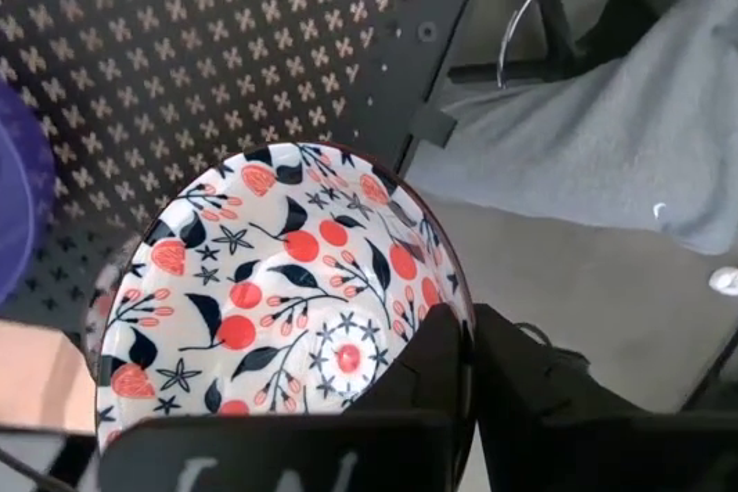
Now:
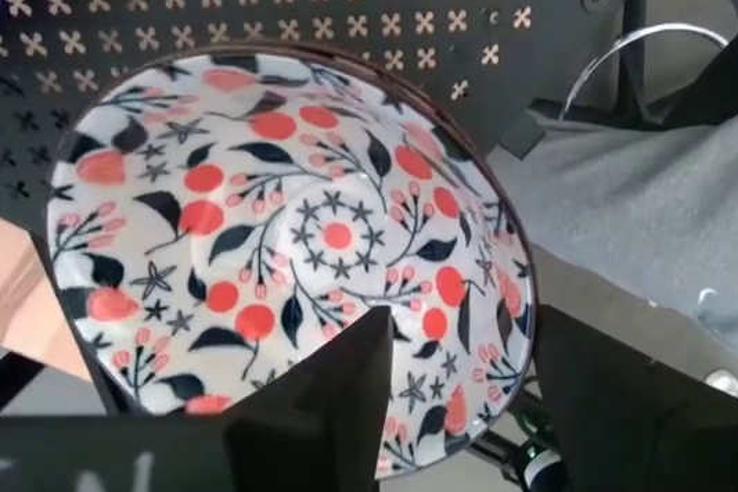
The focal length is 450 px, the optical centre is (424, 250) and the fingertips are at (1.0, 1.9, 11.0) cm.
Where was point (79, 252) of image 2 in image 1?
[129, 325]
